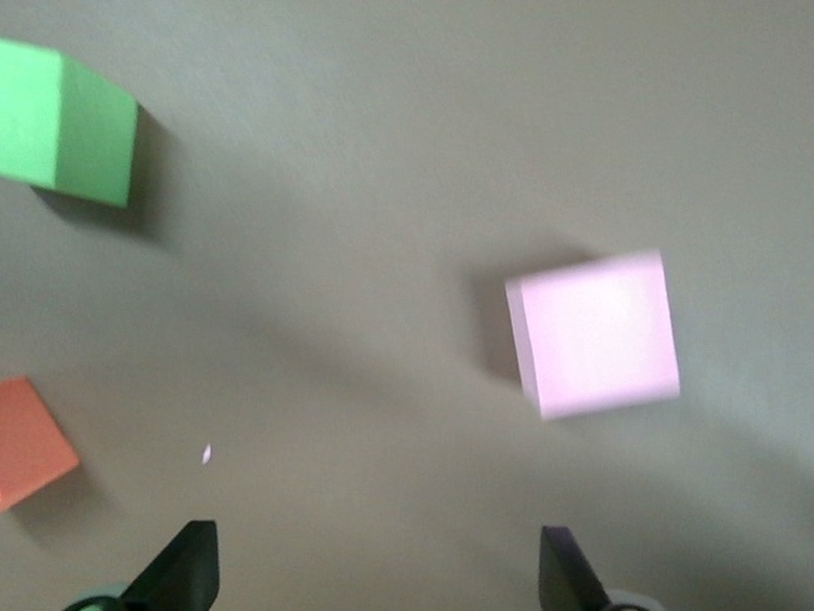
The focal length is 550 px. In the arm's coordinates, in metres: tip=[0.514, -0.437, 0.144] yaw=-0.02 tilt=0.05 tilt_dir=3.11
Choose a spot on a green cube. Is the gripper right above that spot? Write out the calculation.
Green cube: pixel (43, 125)
Where the gripper would land: (410, 431)
Error right in the image ≈ -0.160 m
Error up in the image ≈ 0.158 m
Image right, in the arm's axes = (cos(yaw), sin(yaw)) = (cos(-0.02), sin(-0.02)) = (1.000, -0.020)
Image up, in the arm's axes = (-sin(yaw), cos(yaw)) = (0.020, 1.000)
Move = error right × image right + error up × image up = -0.160 × (1.000, -0.020) + 0.158 × (0.020, 1.000) = (-0.157, 0.161) m
Goal = tip + move = (0.514, -0.437) + (-0.157, 0.161) = (0.357, -0.276) m
Distance to move = √((-0.157)² + 0.161²) = 0.225 m
Lined up (within 0.02 m)? 0.225 ≥ 0.02, so no
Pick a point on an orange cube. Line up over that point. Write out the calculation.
Orange cube: pixel (6, 449)
Where the gripper would land: (410, 431)
Error right in the image ≈ -0.212 m
Error up in the image ≈ 0.001 m
Image right, in the arm's axes = (cos(yaw), sin(yaw)) = (cos(-0.02), sin(-0.02)) = (1.000, -0.020)
Image up, in the arm's axes = (-sin(yaw), cos(yaw)) = (0.020, 1.000)
Move = error right × image right + error up × image up = -0.212 × (1.000, -0.020) + 0.001 × (0.020, 1.000) = (-0.212, 0.005) m
Goal = tip + move = (0.514, -0.437) + (-0.212, 0.005) = (0.302, -0.432) m
Distance to move = √((-0.212)² + 0.005²) = 0.212 m
Lined up to begin with (within 0.02 m)? 0.212 ≥ 0.02, so no
